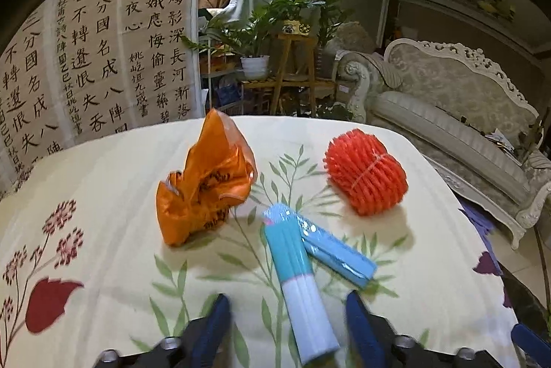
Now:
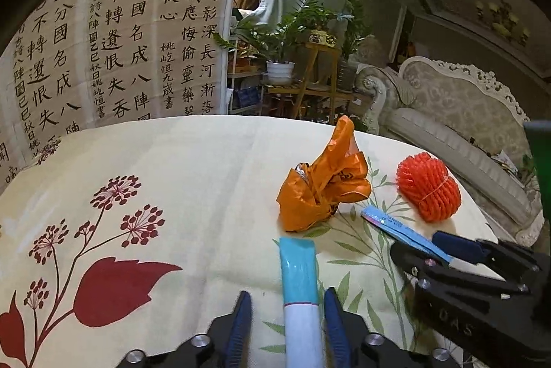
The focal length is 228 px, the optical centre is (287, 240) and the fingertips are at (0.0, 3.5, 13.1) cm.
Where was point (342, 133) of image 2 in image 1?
[205, 131]
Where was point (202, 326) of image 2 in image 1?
[91, 337]
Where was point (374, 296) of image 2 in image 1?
[244, 321]
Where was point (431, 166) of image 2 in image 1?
[355, 146]
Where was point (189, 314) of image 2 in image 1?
[84, 325]
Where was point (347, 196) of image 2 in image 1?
[224, 200]
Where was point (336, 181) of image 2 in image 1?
[212, 185]
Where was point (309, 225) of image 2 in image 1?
[183, 237]
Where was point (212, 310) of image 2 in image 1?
[99, 322]
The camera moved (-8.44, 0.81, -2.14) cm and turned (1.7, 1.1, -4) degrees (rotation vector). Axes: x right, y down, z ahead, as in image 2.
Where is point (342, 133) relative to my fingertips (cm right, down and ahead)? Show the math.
Same point in image 1: (205, 131)
Lens distortion: too large to triangulate
Depth: about 14.3 cm
Right of the camera: about 3.9 cm
Down from the camera: about -7.4 cm
Offset = (right, down, depth) - fingertips = (3.9, -7.4, 14.3) - (0.0, 3.5, 13.1) = (3.9, -10.9, 1.2) cm
If I closed now, would that point be between the fingertips? no
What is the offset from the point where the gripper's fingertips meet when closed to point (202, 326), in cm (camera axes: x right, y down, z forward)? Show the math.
Same point in image 1: (91, 337)
Lens distortion: too large to triangulate
Depth: about 11.2 cm
Right of the camera: about -4.6 cm
Down from the camera: about 4.7 cm
Offset = (right, down, depth) - fingertips = (-4.6, 4.7, 11.2) - (0.0, 3.5, 13.1) = (-4.6, 1.2, -1.9) cm
If I closed now, would that point be between the fingertips? maybe
